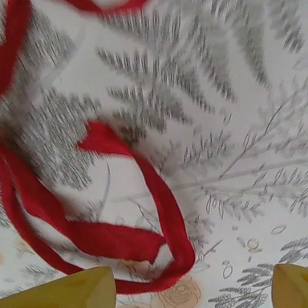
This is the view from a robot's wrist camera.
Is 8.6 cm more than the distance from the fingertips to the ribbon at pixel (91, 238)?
no

